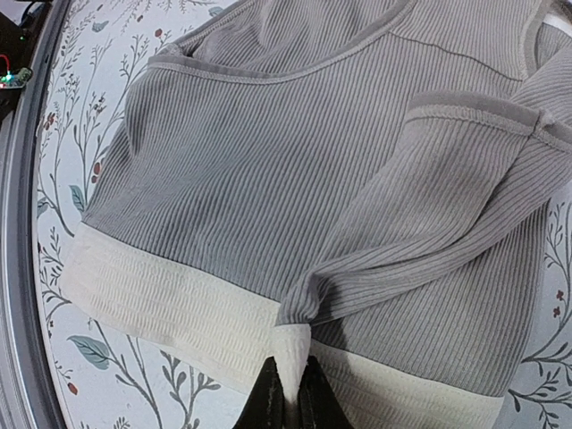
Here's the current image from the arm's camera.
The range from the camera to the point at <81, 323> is 4.9 inches.
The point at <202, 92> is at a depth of 5.0 inches.
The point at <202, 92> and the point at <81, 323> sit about 5.1 inches from each other.
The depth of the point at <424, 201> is 3.2 inches.
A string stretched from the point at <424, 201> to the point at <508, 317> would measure 2.0 inches.
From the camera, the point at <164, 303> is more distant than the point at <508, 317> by 1.1 inches.
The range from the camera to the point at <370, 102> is 4.4 inches.
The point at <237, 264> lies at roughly 4.2 inches from the camera.
